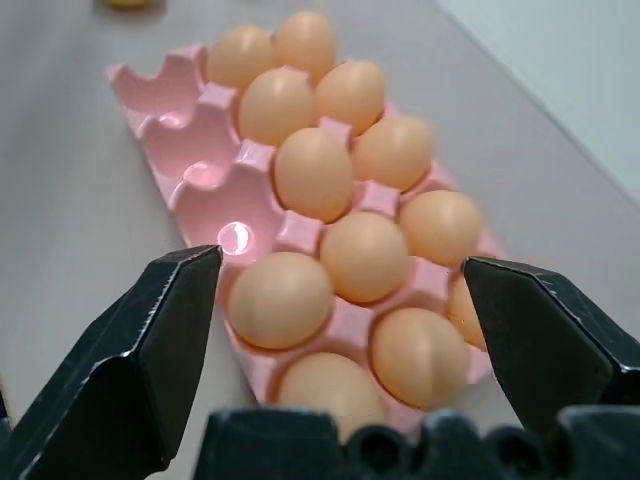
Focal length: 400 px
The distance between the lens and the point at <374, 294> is 17.4cm.
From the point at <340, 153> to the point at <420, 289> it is 7.7cm.
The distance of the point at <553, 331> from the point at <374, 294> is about 10.7cm.
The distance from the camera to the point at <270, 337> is 15.7cm.
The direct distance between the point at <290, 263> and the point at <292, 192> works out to 4.3cm.
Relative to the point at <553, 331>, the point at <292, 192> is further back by 12.0cm.
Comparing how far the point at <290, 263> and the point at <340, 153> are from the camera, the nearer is the point at <290, 263>.
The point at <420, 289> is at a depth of 18.2cm.
